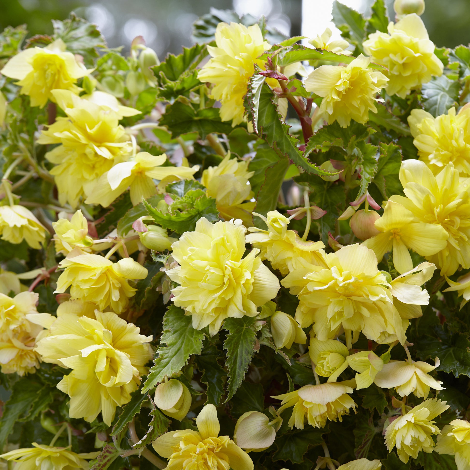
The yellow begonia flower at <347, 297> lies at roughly 42.1 cm from the camera.
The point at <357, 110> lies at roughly 46.8 cm from the camera.
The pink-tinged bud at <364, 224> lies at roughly 45.0 cm from the camera.
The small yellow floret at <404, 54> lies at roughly 51.5 cm from the camera.
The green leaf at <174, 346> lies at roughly 43.3 cm from the camera.
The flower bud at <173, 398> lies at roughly 42.9 cm from the camera.
